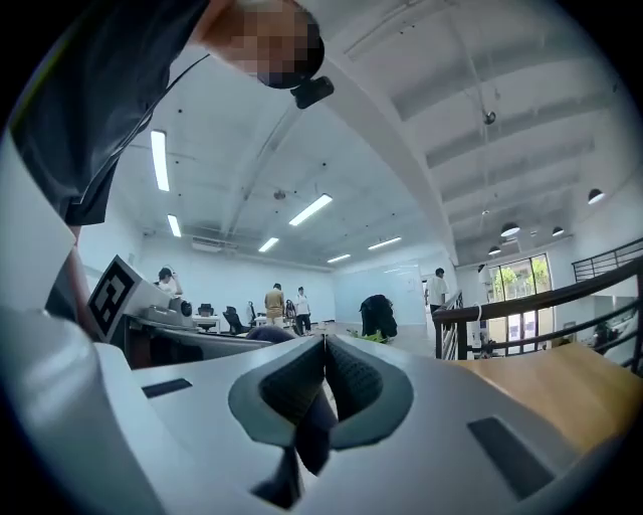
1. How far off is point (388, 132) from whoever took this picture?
2.7 feet
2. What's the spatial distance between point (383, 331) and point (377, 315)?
0.9 feet
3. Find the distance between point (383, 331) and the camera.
6.8 feet
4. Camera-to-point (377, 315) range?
6.8 feet
